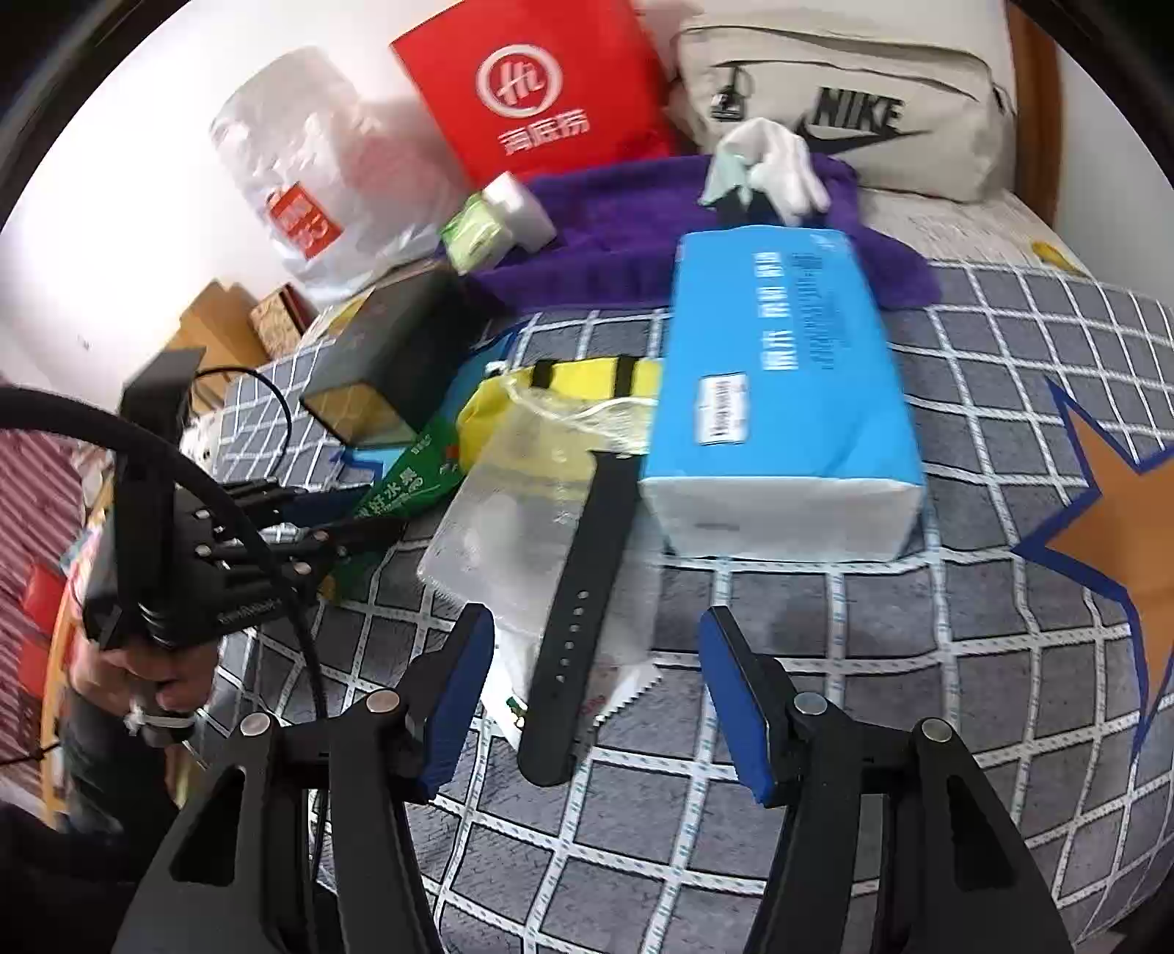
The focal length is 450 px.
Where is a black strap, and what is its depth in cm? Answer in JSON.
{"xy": [580, 610], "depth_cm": 15.7}
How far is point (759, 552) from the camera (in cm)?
15.5
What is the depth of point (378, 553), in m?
0.221
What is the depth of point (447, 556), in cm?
15.9
